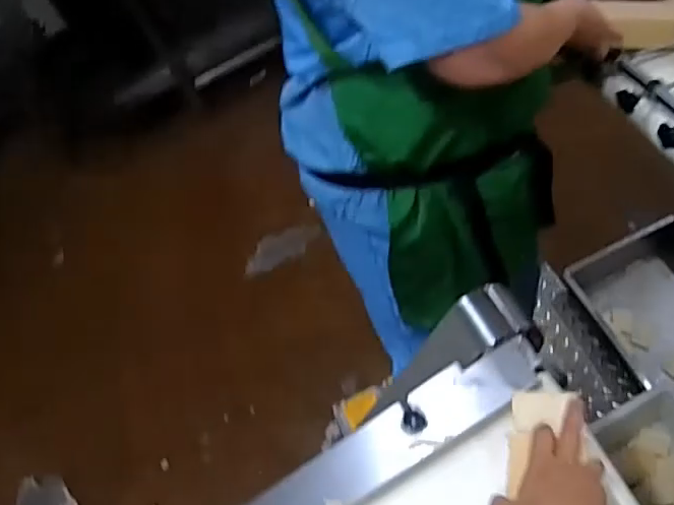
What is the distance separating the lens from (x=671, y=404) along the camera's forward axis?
118.0 cm

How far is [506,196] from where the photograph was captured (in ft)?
2.866

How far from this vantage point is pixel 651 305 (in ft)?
5.337

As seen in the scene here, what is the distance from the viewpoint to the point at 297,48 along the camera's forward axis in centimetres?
76.5

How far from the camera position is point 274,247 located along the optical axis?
97.88 inches

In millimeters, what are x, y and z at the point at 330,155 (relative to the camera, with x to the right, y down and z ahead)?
(-9, -127, 807)

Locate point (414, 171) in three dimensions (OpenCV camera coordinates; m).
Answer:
(0.096, -0.104, 0.786)

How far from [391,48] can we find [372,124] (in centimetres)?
17.1

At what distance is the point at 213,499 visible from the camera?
6.092ft

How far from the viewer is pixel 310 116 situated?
2.669 feet

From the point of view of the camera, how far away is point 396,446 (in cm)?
67.0

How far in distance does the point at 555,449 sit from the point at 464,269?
411mm

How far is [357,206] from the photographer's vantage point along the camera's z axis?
2.816ft

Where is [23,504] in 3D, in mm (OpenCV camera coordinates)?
(-1270, 926, 2106)
